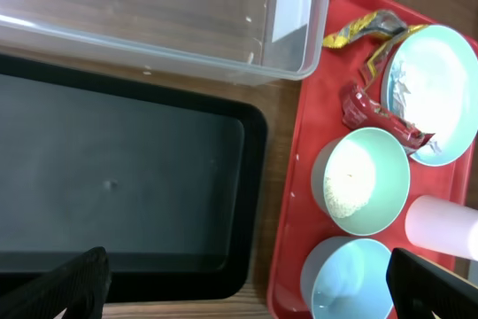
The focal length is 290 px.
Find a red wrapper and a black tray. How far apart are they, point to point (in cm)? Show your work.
Red wrapper: pixel (366, 114), depth ~ 32.6 cm
Black tray: pixel (115, 160), depth ~ 26.6 cm
Gap across the image ~ 26.2 cm
Depth gap = 32.6 - 26.6 = 6.0 cm
Total distance = sqrt(gap across the image**2 + depth gap**2) = sqrt(26.2**2 + 6.0**2) = 26.9 cm
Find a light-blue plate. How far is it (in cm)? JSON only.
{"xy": [434, 66], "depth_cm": 38.3}
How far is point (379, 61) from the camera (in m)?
0.32
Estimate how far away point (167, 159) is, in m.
0.28
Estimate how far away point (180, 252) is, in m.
0.29
